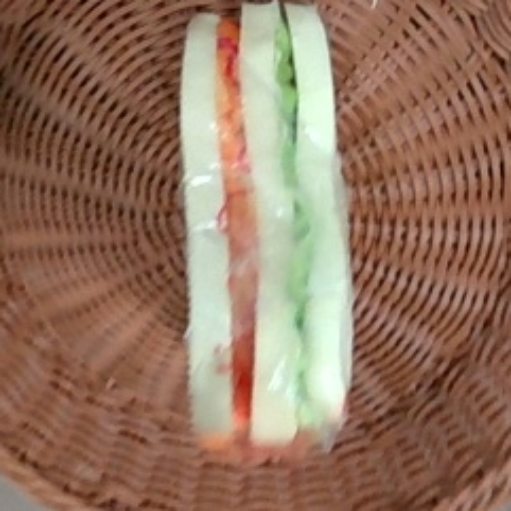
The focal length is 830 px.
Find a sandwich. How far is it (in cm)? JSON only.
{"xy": [266, 204], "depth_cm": 25.3}
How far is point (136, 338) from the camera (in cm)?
36.1
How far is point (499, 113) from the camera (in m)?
0.299
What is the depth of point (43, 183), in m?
0.342
